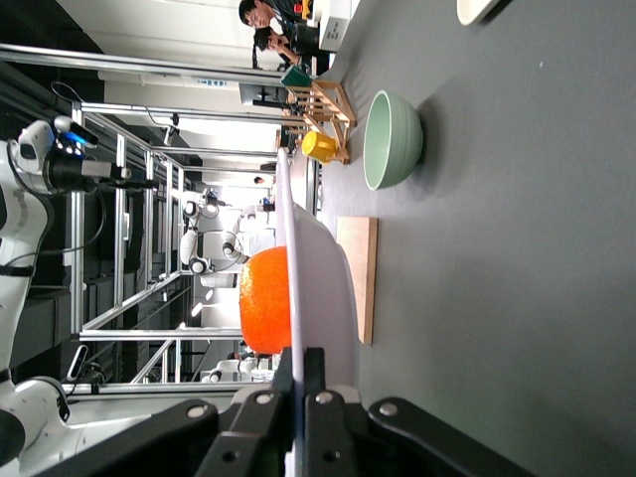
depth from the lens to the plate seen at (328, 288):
19cm
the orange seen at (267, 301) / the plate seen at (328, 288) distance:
4cm
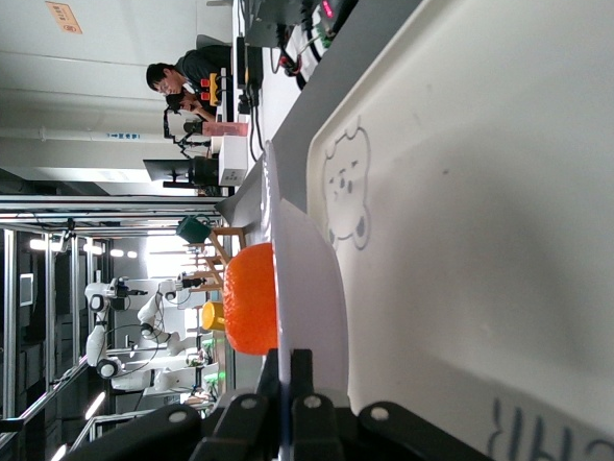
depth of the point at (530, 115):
15cm
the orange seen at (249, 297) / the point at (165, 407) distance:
9cm
